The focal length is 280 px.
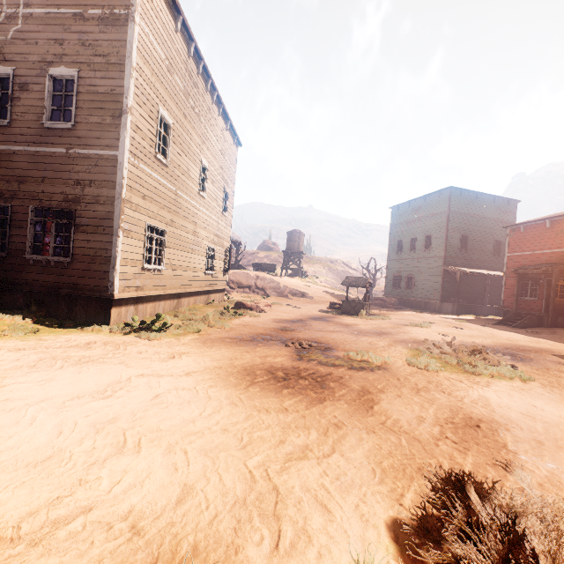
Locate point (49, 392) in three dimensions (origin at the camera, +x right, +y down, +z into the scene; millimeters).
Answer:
(-3209, 1528, 3896)

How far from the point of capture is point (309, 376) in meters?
5.43

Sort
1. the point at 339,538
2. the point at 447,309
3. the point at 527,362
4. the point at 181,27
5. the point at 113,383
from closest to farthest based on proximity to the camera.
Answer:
the point at 339,538 < the point at 113,383 < the point at 527,362 < the point at 181,27 < the point at 447,309

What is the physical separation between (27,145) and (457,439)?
1227 centimetres

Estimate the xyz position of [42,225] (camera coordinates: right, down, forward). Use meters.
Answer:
(-7.01, -1.66, 8.26)

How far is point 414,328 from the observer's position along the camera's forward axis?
41.4 feet

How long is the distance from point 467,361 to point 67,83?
670 inches

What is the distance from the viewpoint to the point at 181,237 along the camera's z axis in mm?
12180

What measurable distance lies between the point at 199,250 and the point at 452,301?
21828 millimetres

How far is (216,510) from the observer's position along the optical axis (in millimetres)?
2174

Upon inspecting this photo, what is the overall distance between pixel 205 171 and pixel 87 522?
48.0 ft

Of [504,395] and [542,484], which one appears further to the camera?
[504,395]

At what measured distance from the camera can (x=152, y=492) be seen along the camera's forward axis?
7.57 feet

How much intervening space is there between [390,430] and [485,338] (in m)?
10.5

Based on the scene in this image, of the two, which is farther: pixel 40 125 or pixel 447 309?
pixel 447 309

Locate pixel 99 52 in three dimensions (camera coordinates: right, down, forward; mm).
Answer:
(-5228, -6563, 8062)

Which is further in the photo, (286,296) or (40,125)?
(286,296)

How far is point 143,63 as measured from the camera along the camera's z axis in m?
8.55

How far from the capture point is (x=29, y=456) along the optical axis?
2.59m

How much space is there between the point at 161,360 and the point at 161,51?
33.4 ft

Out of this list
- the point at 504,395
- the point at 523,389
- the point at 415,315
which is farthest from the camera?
the point at 415,315

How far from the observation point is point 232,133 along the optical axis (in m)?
18.3

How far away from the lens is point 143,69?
855cm
